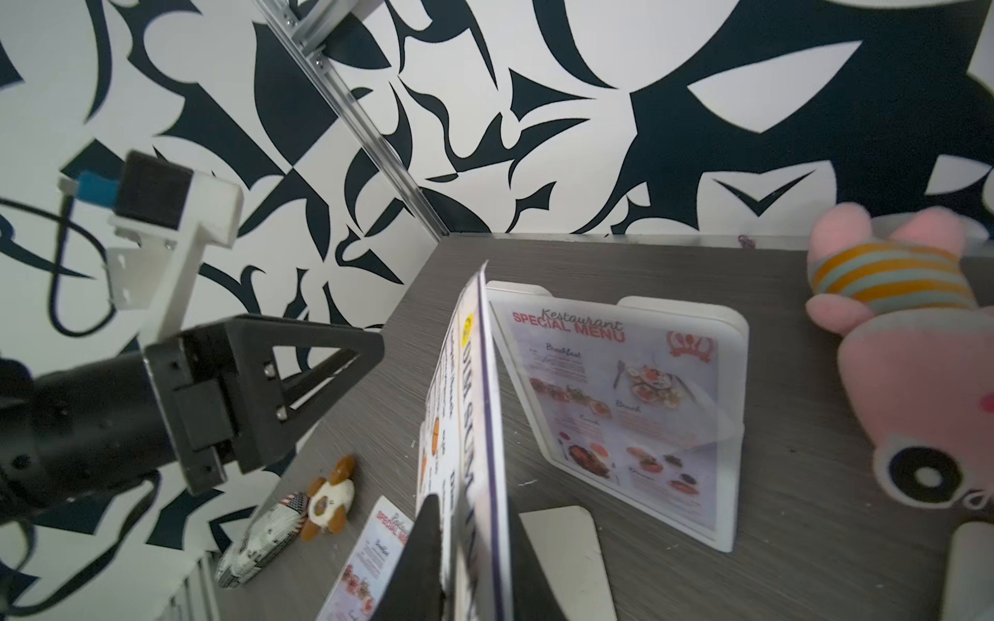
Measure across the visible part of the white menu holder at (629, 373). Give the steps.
True size ≈ 17.2 cm
Opposite edges: (523, 407), (743, 430)
Size in the image = sqrt((743 - 523)^2 + (430 - 407)^2) = 221 px
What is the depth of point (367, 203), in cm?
71.8
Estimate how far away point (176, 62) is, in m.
0.490
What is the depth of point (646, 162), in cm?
43.8
